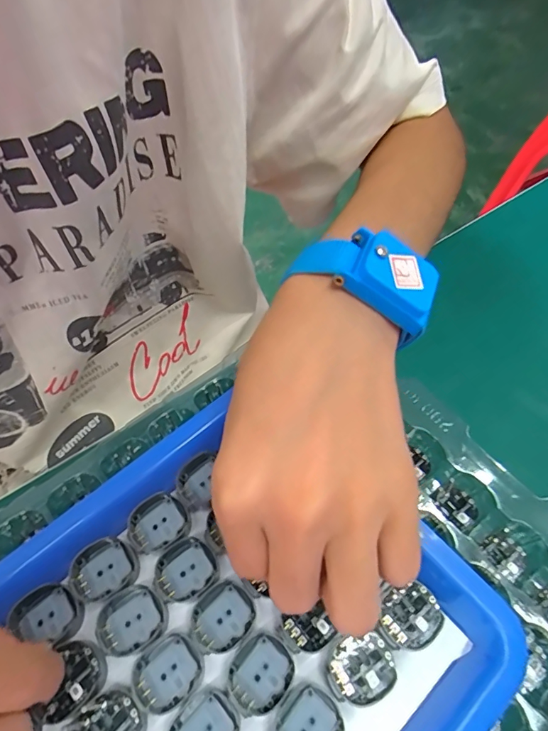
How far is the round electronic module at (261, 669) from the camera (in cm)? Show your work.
Edge pixels: (282, 644), (238, 704)
Actual span: about 3.2 cm
Span in pixels = sqrt((282 - 238)^2 + (704 - 644)^2) = 74 px
Focal length: about 430 px
Distance = focal length * actual span / span in pixels = 430 * 3.2 / 74 = 18.6 cm
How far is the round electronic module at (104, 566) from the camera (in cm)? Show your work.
Edge pixels: (72, 587), (132, 549)
Actual span: about 3.4 cm
Span in pixels = sqrt((132 - 72)^2 + (587 - 549)^2) = 71 px
Distance = focal length * actual span / span in pixels = 430 * 3.4 / 71 = 20.6 cm
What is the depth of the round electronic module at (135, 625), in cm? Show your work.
Edge pixels: (103, 647), (160, 601)
Actual span: about 3.3 cm
Span in pixels = sqrt((160 - 103)^2 + (647 - 601)^2) = 73 px
Distance = focal length * actual span / span in pixels = 430 * 3.3 / 73 = 19.4 cm
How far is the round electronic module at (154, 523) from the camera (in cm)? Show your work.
Edge pixels: (129, 541), (184, 507)
Actual span: about 3.2 cm
Span in pixels = sqrt((184 - 129)^2 + (541 - 507)^2) = 65 px
Distance = focal length * actual span / span in pixels = 430 * 3.2 / 65 = 21.2 cm
